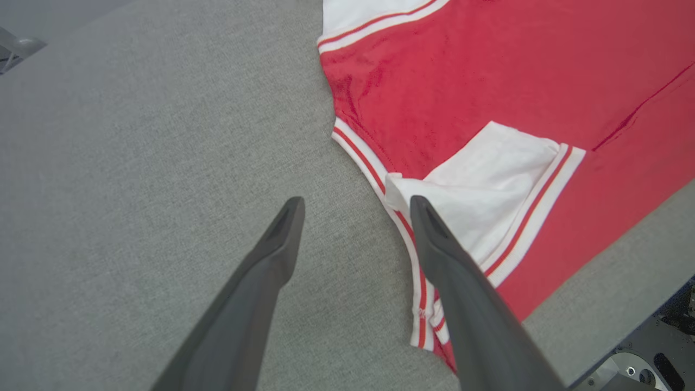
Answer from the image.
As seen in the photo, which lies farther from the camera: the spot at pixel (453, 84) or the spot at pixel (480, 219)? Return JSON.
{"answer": "spot at pixel (453, 84)"}
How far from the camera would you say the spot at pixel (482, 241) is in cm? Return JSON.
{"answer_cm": 17.4}
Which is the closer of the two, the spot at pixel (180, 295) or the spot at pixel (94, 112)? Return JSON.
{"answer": "spot at pixel (180, 295)"}
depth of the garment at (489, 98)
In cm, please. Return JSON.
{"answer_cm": 20.6}
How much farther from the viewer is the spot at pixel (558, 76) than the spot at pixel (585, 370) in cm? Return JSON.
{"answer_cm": 3.3}
